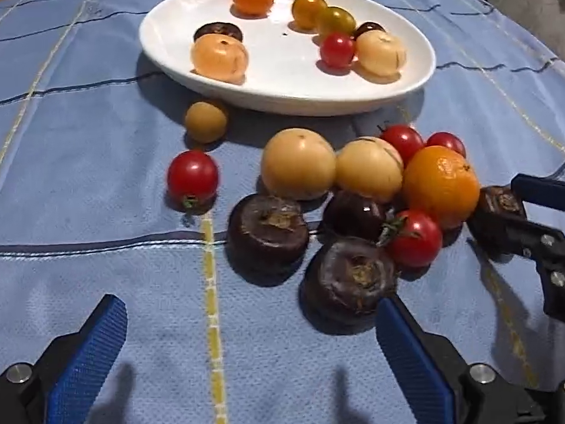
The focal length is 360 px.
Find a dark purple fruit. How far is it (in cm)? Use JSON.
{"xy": [351, 214], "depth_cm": 17.1}
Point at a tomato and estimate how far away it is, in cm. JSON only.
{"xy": [191, 174], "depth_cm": 18.5}
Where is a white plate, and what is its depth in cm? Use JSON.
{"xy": [286, 81], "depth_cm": 26.6}
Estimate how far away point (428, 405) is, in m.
0.070
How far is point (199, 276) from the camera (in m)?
0.173
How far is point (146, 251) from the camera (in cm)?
18.0
